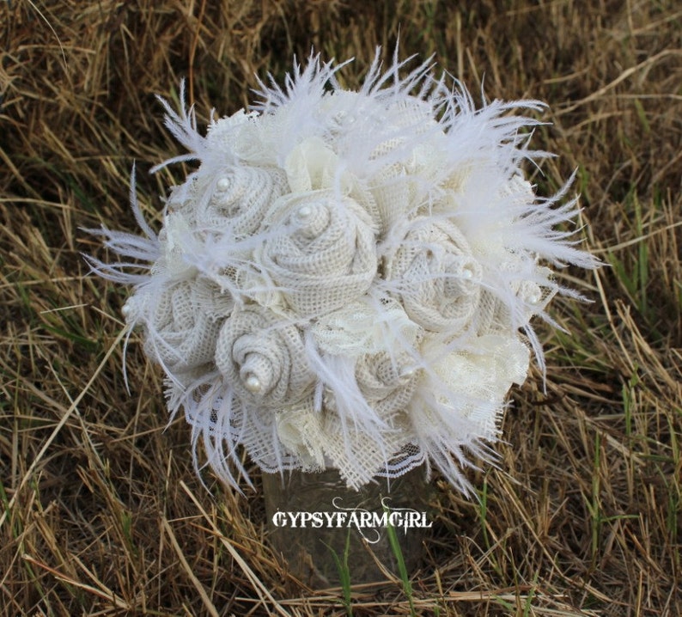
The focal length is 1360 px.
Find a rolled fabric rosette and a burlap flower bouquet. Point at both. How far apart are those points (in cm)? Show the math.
Rolled fabric rosette: pixel (319, 251), depth ~ 68.3 cm
Burlap flower bouquet: pixel (349, 274), depth ~ 69.5 cm
Difference across the image ~ 1.9 cm
Depth difference = 69.5 - 68.3 = 1.2 cm
Straight-line distance = sqrt(difference across the image**2 + depth difference**2) = sqrt(1.9**2 + 1.2**2) = 2.2 cm
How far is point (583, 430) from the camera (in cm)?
94.0
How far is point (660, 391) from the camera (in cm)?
96.0
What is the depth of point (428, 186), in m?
0.718
